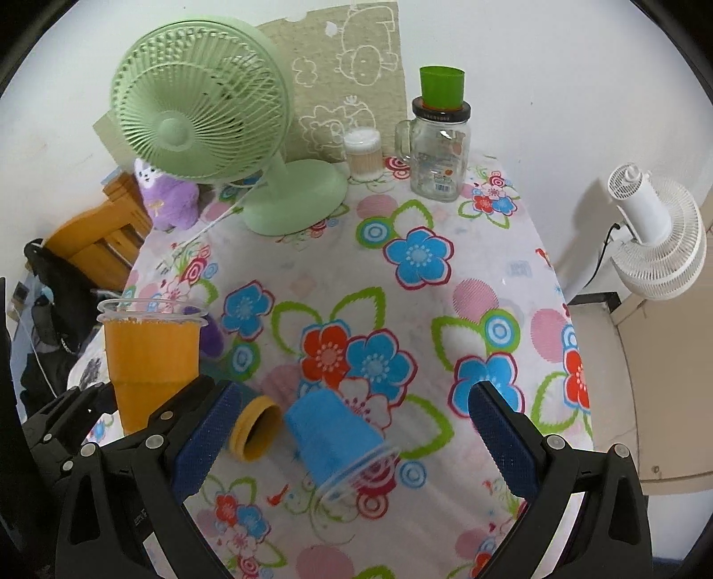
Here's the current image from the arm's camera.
(1) Okay, the spot at pixel 547,195 versus the spot at pixel 339,469: which one's closer to the camera?
a: the spot at pixel 547,195
b: the spot at pixel 339,469
Solution: b
(2) In this image, is the spot at pixel 150,402 over 0.2m away from the camera?
a: No
b: Yes
Solution: a
(3) Depth to the spot at pixel 239,353, please.
a: 1.001m
b: 0.296m
c: 0.545m
Solution: b
(4) what is distance of the spot at pixel 355,271 to the camera
a: 0.325m
b: 0.211m
c: 0.137m
d: 0.500m
Solution: a
(5) Looking at this photo, what's the depth of the spot at pixel 468,219?
a: 0.195m
b: 0.339m
Solution: b
